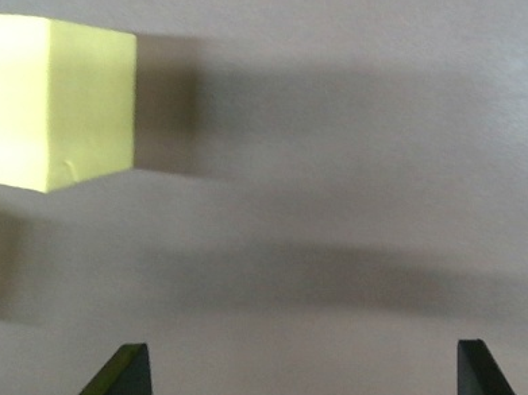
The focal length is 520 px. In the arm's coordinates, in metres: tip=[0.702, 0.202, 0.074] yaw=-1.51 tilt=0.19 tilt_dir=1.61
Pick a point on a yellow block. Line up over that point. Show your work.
Yellow block: pixel (22, 101)
Spot straight below the gripper: (345, 270)
Gap right in the picture ≈ -0.109 m
Gap up in the picture ≈ 0.079 m
Picture right, in the arm's axes = (cos(yaw), sin(yaw)) = (cos(-1.51), sin(-1.51)) = (0.061, -0.998)
Picture up, in the arm's axes = (-sin(yaw), cos(yaw)) = (0.998, 0.061)
Move = gap right × picture right + gap up × picture up = -0.109 × (0.061, -0.998) + 0.079 × (0.998, 0.061) = (0.072, 0.114) m
Goal = tip + move = (0.702, 0.202) + (0.072, 0.114) = (0.774, 0.316) m
Distance to move = √(0.072² + 0.114²) = 0.135 m
Lined up already (within 0.02 m)? 0.135 ≥ 0.02, so no
